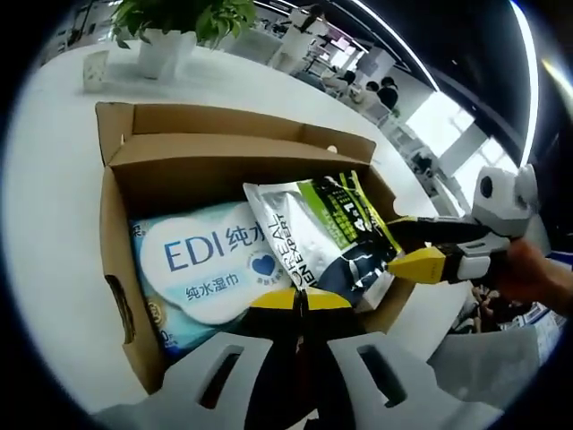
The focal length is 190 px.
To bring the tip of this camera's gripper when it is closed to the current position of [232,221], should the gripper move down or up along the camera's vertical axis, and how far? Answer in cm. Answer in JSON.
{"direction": "up", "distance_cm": 4.1}

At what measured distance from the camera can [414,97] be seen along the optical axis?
453.0cm

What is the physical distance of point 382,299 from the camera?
15.8 centimetres

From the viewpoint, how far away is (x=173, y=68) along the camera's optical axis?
0.276m

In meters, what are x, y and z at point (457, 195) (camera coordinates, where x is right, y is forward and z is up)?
(3.970, 3.399, 0.302)

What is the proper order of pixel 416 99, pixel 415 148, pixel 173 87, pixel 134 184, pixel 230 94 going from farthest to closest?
pixel 416 99 > pixel 415 148 > pixel 230 94 > pixel 173 87 > pixel 134 184

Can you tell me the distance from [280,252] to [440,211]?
8.569ft

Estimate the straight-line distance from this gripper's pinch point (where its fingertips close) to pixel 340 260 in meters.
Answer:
0.047

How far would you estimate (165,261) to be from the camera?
89mm

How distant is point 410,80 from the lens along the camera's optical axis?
451.7cm

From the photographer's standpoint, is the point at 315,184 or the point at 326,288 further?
the point at 315,184

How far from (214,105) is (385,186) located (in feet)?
1.111

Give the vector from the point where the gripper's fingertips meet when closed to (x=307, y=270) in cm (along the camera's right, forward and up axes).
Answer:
(1.1, 0.6, 0.6)

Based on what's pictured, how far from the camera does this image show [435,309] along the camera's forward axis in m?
0.293

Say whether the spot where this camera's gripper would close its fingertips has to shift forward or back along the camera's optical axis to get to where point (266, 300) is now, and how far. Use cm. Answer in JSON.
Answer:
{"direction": "back", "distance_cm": 3.4}

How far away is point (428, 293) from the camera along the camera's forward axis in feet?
1.025

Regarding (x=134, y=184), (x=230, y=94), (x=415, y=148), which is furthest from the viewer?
(x=415, y=148)

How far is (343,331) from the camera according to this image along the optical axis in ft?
0.213

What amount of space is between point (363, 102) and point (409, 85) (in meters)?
4.038

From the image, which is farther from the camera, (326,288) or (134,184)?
(326,288)

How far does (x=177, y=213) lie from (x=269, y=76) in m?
0.747

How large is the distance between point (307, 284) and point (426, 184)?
5.029m

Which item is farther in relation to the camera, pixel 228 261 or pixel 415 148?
pixel 415 148

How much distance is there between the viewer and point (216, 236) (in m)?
0.114

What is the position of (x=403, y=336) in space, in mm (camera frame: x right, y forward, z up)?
(169, 211, -200)

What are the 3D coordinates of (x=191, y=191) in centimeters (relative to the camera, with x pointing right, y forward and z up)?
(-7.4, 12.1, 1.2)

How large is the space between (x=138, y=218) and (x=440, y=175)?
215.67 inches
